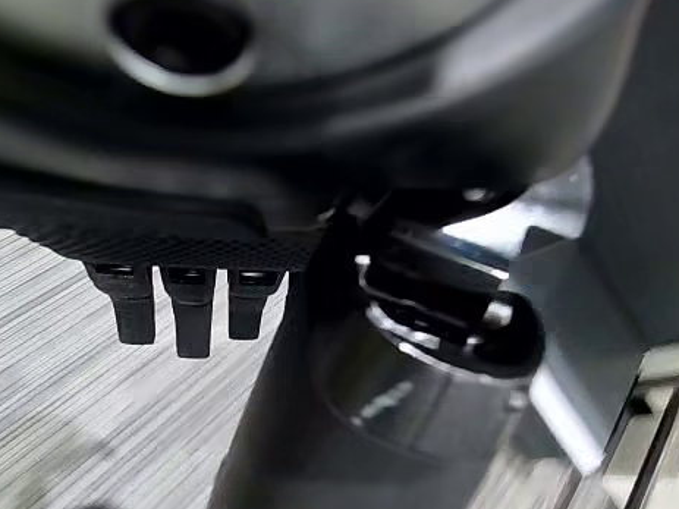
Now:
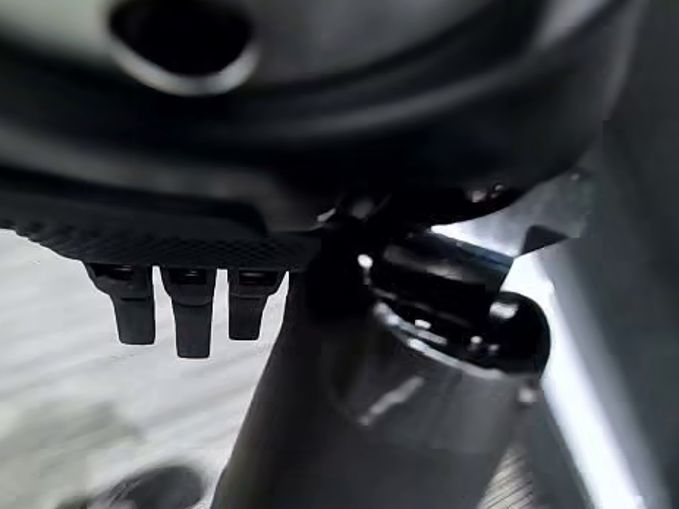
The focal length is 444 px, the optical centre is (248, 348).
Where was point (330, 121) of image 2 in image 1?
on the gripper
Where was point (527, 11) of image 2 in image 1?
on the gripper
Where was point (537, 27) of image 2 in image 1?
on the gripper
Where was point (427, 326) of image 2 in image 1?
moved
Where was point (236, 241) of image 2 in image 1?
on the gripper
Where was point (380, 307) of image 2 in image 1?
moved
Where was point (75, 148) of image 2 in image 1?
on the gripper
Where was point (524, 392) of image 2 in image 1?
on the gripper
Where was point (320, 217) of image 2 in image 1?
on the gripper
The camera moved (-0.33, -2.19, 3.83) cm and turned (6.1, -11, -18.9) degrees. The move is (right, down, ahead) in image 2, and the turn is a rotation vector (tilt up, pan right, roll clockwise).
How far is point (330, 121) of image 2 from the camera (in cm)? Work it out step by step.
Match in image 1: it moves with the camera, so can't triangulate
Depth ≈ 5.4 cm
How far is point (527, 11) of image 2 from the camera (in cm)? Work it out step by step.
Match in image 1: it moves with the camera, so can't triangulate
Depth ≈ 4.3 cm
